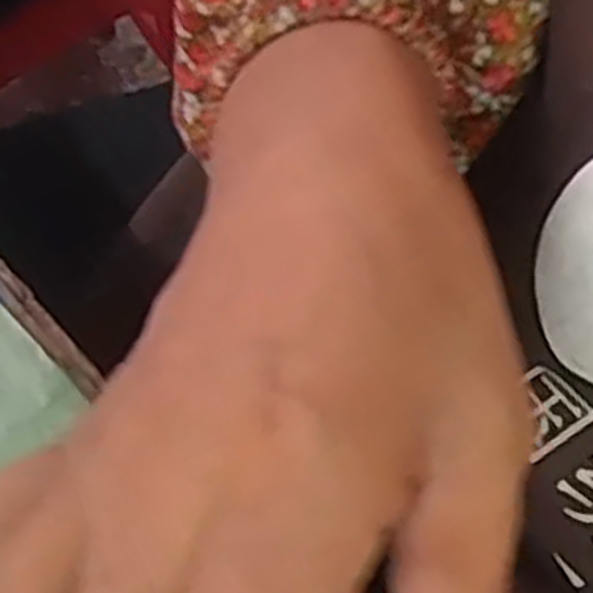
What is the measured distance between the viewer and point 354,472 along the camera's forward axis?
6.88 inches

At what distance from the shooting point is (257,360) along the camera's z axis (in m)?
0.18

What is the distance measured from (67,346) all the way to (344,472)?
0.533 ft

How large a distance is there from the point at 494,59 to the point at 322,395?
0.13m

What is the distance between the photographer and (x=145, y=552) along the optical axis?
0.18 m

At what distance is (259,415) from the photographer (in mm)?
174

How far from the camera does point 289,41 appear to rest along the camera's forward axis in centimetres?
24.3

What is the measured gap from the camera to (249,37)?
0.25 meters

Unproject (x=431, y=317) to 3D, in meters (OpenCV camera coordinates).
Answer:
(0.024, 0.004, 0.193)

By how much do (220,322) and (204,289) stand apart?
16 millimetres

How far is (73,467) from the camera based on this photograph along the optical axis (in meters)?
0.20

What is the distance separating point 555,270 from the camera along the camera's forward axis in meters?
0.25

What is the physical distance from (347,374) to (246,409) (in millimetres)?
18

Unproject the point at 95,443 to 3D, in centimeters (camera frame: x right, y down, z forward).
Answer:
(-3.8, 2.8, 20.2)

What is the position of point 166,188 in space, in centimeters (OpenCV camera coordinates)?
(-5.1, -4.2, 41.9)

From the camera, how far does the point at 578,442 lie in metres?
0.28
